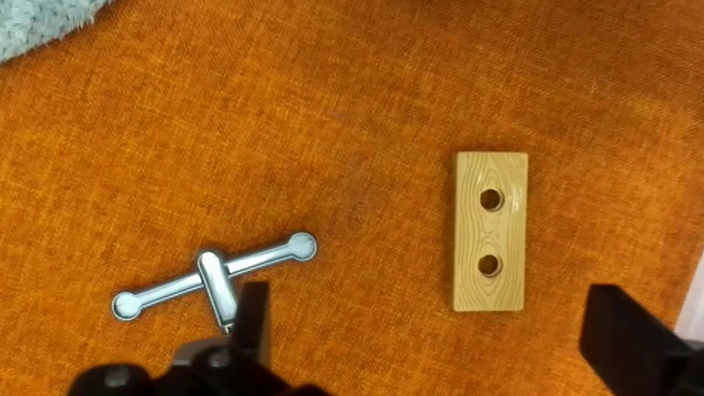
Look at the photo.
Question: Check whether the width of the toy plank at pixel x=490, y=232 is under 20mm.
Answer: no

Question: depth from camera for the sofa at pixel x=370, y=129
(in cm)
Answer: 32.0cm

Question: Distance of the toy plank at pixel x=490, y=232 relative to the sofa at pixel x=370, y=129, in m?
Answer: 0.087m

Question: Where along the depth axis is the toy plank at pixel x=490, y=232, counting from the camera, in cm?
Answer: 31.4cm

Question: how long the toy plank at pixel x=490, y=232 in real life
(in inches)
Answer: 3.5in

